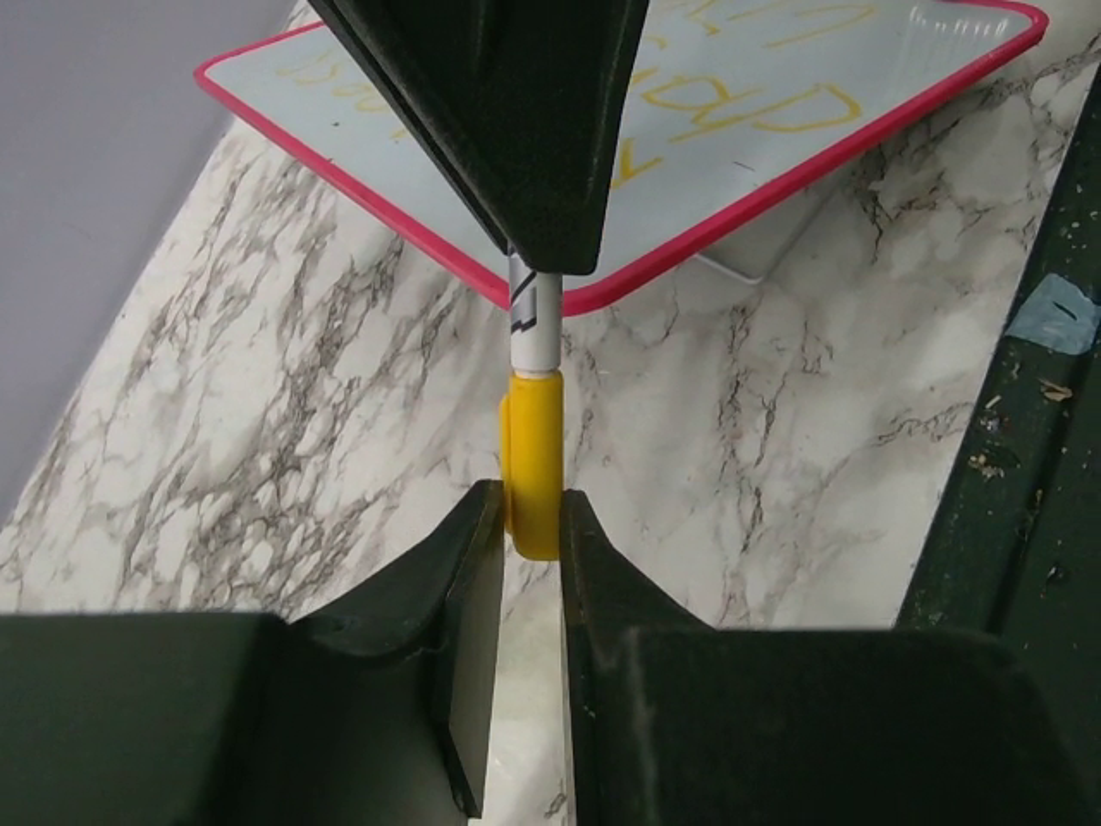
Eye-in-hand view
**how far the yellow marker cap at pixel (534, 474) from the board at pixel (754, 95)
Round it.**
8 inches

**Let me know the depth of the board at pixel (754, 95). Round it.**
10 inches

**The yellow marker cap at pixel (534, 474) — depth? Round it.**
5 inches

